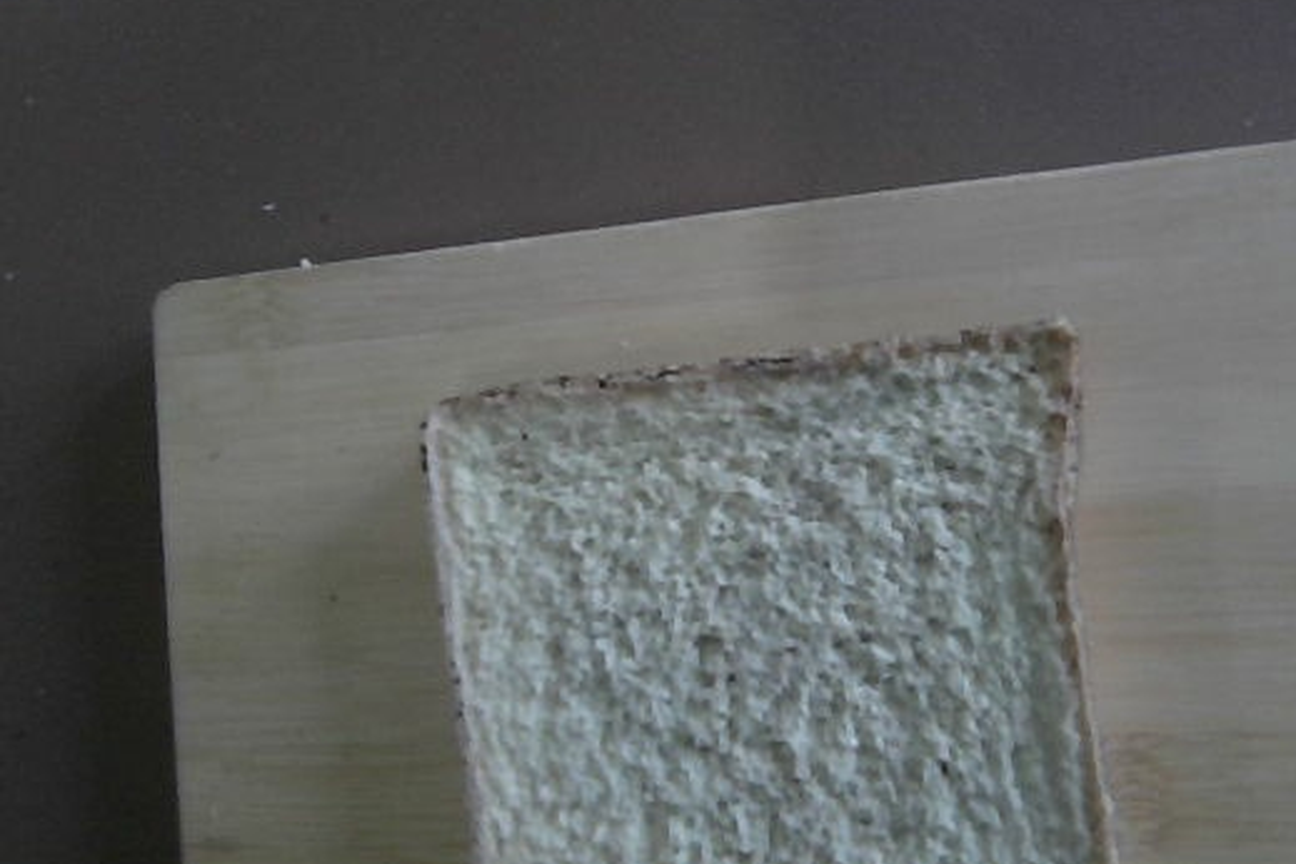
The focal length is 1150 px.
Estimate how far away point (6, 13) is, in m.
0.26
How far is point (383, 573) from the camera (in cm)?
22.0
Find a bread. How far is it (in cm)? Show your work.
Pixel: (762, 623)
Opposite edges: (462, 732), (1082, 689)
Apparent size = √((1082 − 462)² + (732 − 689)²) = 621 px
Physical size ≈ 10.2 cm
Distance = focal length × physical size / apparent size = 1150 × 10.2 / 621 = 18.9 cm
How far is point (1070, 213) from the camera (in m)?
0.20
